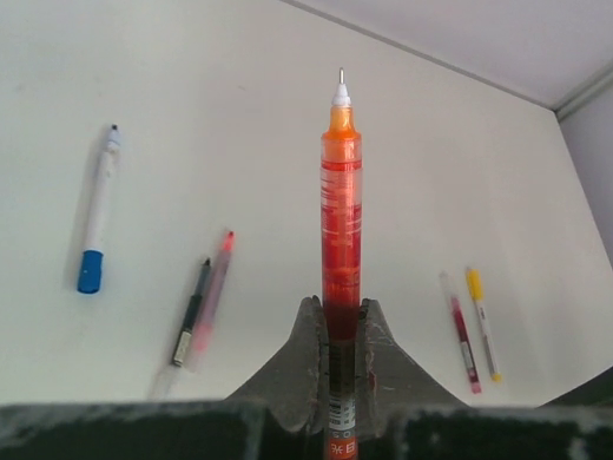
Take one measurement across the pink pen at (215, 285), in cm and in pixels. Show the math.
Real size ~ 13.5 cm
Opposite edges: (191, 370), (231, 232)
Size in pixels = sqrt((231 - 191)**2 + (370 - 232)**2) = 144 px
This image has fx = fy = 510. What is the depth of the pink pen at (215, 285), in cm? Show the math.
Depth = focal length * real size / size in pixels = 510 * 13.5 / 144 = 47.8 cm
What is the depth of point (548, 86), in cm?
97.6
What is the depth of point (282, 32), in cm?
66.6
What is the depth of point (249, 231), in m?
0.506
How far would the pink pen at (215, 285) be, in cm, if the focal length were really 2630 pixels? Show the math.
Depth = focal length * real size / size in pixels = 2630 * 13.5 / 144 = 246.6 cm
